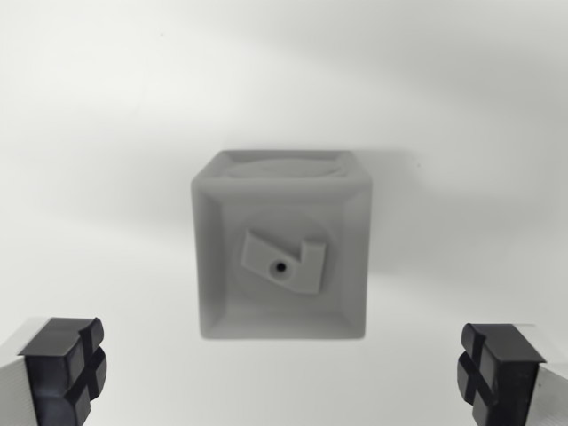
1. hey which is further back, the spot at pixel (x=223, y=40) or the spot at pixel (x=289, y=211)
the spot at pixel (x=223, y=40)
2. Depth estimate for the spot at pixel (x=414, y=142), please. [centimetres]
18.4 centimetres
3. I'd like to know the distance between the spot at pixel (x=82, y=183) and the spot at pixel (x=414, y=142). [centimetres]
13.9 centimetres
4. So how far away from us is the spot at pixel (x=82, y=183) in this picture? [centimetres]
19.0 centimetres
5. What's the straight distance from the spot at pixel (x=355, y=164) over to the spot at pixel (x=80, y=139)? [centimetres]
11.3 centimetres
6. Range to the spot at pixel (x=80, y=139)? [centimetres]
18.5 centimetres
